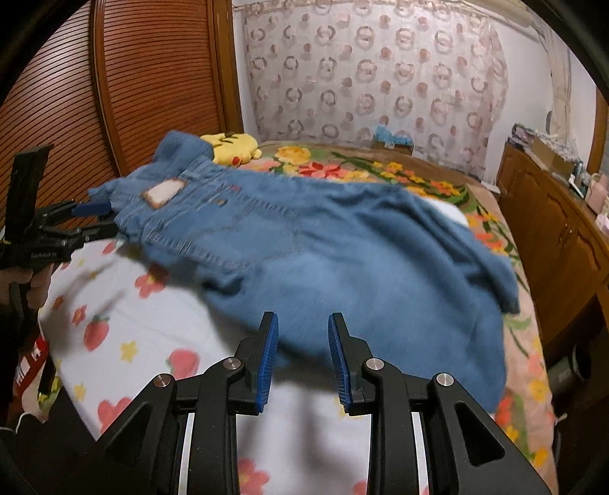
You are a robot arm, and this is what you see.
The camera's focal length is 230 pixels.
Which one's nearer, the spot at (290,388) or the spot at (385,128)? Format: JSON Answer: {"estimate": "spot at (290,388)"}
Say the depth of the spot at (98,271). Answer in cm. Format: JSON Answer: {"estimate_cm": 25.2}
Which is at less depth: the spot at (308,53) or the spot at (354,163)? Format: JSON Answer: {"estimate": "spot at (354,163)"}
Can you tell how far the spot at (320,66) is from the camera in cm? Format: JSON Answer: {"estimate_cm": 148.7}
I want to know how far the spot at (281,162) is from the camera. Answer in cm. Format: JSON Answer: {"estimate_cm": 113.6}
